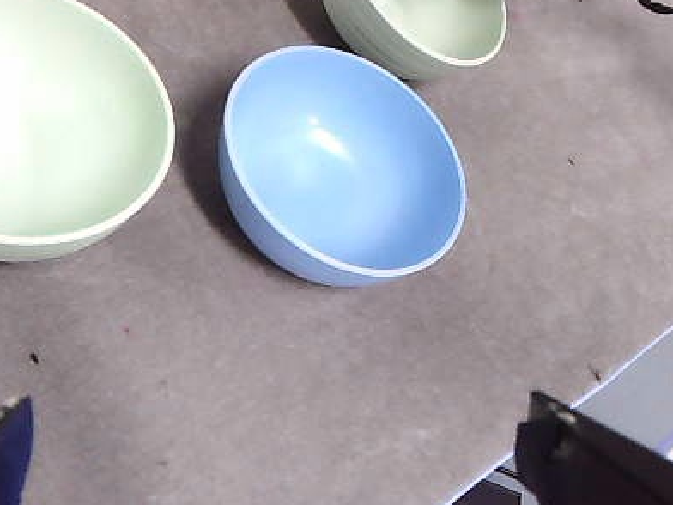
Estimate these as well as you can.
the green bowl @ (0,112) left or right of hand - left
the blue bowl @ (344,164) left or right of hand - right
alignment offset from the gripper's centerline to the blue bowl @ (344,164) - 3.7 centimetres right, then 3.1 centimetres down
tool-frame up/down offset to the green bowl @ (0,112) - 0.8 centimetres up
